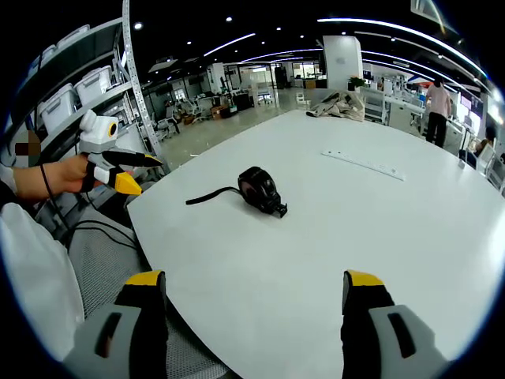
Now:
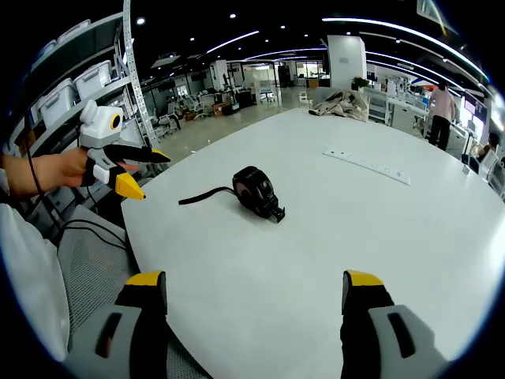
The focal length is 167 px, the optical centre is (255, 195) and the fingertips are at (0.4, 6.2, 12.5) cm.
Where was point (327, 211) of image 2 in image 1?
[326, 207]
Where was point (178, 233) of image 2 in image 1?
[186, 232]
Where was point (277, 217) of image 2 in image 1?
[280, 212]
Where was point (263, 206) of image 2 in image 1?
[267, 203]
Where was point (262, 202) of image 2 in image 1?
[266, 199]
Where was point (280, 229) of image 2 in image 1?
[283, 225]
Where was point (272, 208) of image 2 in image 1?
[275, 205]
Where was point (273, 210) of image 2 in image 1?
[276, 206]
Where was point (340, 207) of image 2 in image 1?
[338, 203]
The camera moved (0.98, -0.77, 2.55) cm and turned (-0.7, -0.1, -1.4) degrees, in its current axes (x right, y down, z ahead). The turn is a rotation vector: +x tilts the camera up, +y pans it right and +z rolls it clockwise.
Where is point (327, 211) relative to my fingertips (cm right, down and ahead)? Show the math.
Same point in image 1: (326, 207)
Lens distortion: small
With the camera's turn undone = (326, 207) rotated by (0.7, 0.1, 1.4) degrees = (326, 207)
Shift in y = 207 − 211 = -4 px, too small to triangulate
Depth by eye ≈ 31.2 cm
Right of the camera ≈ 14.3 cm
Down from the camera ≈ 3.2 cm
From the fingertips = (right, down, depth) − fingertips = (14.3, 3.2, 31.2) − (0.4, 6.2, 12.5) = (13.9, -3.0, 18.7) cm
Would closing now pinch that exact spot? no
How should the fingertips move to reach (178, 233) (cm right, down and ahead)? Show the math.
Same point in image 1: (186, 232)
Lens distortion: small
With the camera's turn undone = (186, 232) rotated by (0.7, 0.1, 1.4) degrees = (186, 228)
Shift in x = 186 − 178 = 8 px, too small to triangulate
Depth by eye ≈ 32.6 cm
Right of the camera ≈ -16.5 cm
Down from the camera ≈ 8.2 cm
From the fingertips = (right, down, depth) − fingertips = (-16.5, 8.2, 32.6) − (0.4, 6.2, 12.5) = (-16.9, 2.0, 20.1) cm
Would closing now pinch that exact spot? no
